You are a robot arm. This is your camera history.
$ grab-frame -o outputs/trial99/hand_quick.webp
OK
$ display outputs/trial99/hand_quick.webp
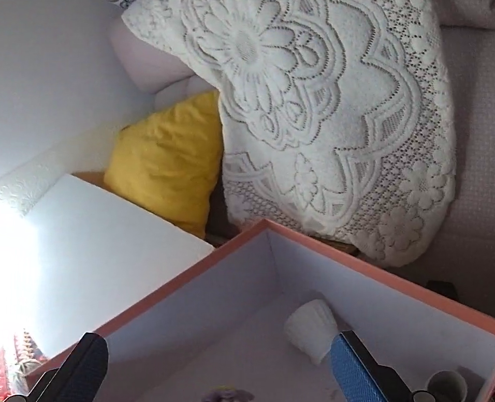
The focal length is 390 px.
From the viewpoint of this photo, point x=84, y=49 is 0.731 m away.
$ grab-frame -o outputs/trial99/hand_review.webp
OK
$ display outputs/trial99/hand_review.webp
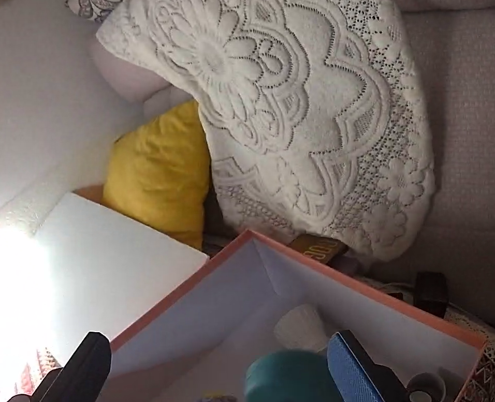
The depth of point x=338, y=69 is 0.370 m.
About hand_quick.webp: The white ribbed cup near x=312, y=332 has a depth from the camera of 0.365 m.
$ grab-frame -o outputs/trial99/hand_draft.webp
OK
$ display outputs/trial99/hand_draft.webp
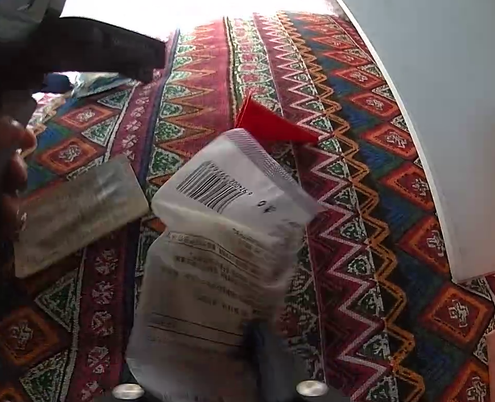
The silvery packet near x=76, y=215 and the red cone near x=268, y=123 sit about 0.134 m from each other.
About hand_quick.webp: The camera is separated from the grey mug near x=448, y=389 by 0.221 m.
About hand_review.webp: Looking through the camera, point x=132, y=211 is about 0.652 m away.
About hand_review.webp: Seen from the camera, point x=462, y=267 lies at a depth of 0.411 m.
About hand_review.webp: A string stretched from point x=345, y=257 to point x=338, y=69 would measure 0.292 m.
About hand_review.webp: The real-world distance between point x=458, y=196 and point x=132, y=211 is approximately 0.575 m.
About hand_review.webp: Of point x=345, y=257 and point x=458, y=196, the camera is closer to point x=458, y=196.
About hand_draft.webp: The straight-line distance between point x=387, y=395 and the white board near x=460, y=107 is 0.187 m.
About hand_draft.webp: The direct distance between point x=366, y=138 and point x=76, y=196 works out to 0.198 m.
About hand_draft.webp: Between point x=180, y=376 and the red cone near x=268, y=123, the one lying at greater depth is the red cone near x=268, y=123.
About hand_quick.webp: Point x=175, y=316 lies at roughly 0.370 m from the camera.
